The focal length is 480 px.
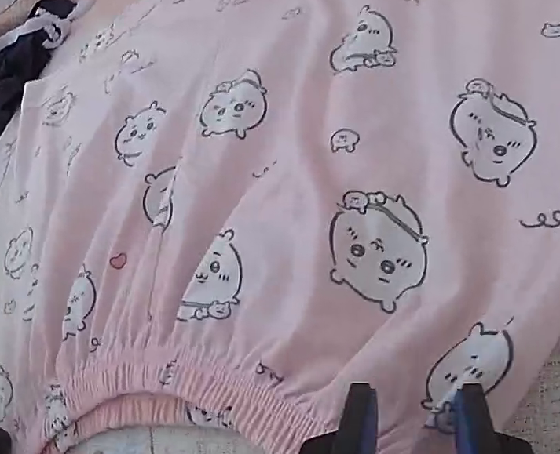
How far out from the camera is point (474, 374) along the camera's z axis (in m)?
0.126

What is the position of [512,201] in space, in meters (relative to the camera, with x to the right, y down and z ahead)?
(0.077, -0.010, 0.149)

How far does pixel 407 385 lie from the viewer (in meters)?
0.131

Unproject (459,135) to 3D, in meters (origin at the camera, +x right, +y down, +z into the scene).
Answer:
(0.065, -0.035, 0.168)

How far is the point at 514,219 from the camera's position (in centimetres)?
14.5

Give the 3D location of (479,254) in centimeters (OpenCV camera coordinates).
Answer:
(6.3, 0.8, 14.4)

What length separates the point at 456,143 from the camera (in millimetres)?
167

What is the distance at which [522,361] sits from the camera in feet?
0.401

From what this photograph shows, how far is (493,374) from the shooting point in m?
0.124

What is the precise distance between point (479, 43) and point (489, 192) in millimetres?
73

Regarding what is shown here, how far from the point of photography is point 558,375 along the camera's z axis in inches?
4.80

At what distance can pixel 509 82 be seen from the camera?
0.168m

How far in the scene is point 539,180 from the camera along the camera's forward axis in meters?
0.147
